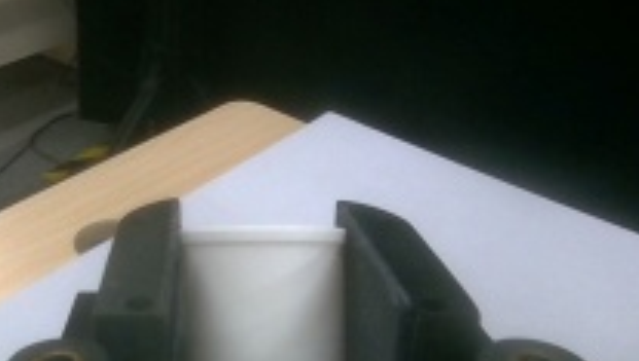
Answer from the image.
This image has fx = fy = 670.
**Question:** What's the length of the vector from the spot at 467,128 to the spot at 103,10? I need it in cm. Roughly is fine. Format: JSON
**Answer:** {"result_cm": 95}

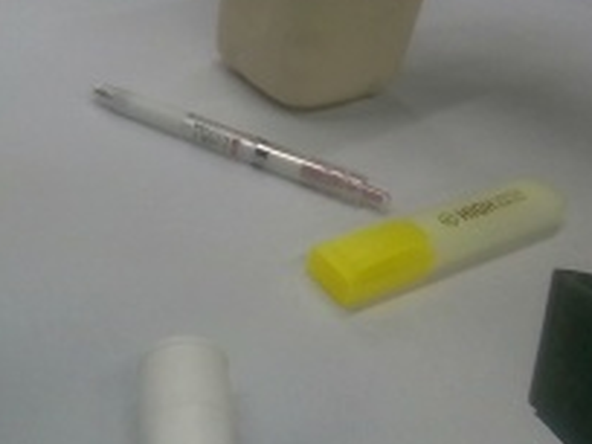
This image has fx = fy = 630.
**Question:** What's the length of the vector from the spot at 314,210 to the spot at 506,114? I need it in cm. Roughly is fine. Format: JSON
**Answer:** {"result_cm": 16}

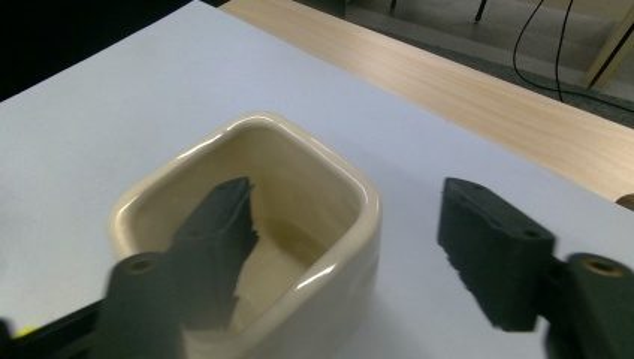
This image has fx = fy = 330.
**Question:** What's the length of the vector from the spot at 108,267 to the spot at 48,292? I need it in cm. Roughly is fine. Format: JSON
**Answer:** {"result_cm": 4}

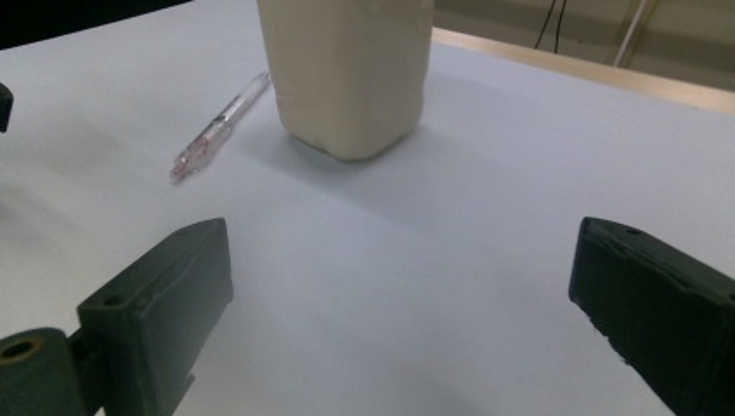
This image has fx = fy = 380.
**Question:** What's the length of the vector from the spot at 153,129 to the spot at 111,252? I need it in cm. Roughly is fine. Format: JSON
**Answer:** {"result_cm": 12}

